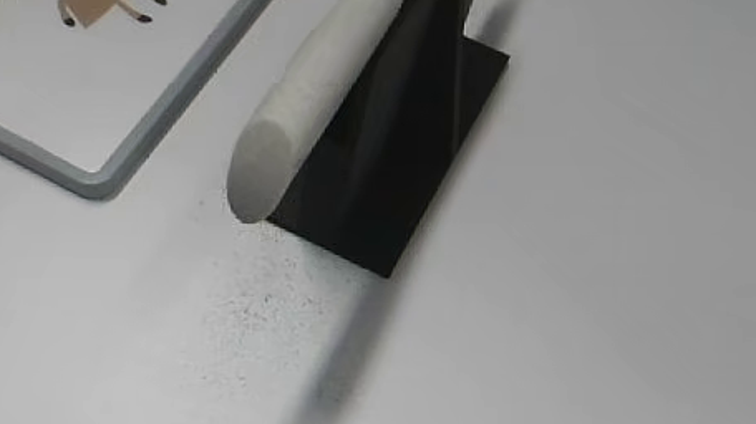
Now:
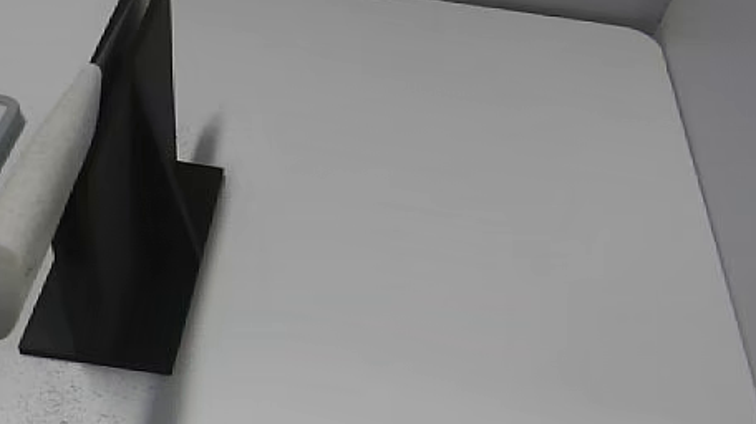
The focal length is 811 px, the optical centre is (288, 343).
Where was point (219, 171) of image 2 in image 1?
[504, 58]
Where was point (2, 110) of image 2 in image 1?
out of view
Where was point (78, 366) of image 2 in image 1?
[298, 241]
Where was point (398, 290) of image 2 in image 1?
[665, 255]
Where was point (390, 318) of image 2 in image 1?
[645, 285]
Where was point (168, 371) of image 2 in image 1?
[386, 274]
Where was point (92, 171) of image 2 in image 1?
[386, 48]
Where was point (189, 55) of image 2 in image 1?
out of view
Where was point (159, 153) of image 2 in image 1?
[456, 33]
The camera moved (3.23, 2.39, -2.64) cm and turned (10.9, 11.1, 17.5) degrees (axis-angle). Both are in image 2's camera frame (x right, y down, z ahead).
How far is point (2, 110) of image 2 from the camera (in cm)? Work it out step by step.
Match in image 1: out of view, so can't triangulate
Depth by eye ≈ 51.3 cm
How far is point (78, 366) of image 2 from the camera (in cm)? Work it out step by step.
Match in image 1: (298, 241)
Lens distortion: small
With the camera's turn undone = (298, 241) rotated by (-10.9, -11.1, -17.5) degrees = (133, 419)
Shift in x = 133 − 78 = 55 px
Pixels from centre = 133 − 288 = -155 px
Depth = (focal length × move right − pixels from centre × move ahead) ÷ shift = (811 × 3.23 − (-155) × (-2.64)) ÷ 55 = (2619.53 − 409.2) ÷ 55 = 2210.33 ÷ 55 = 40.2 cm
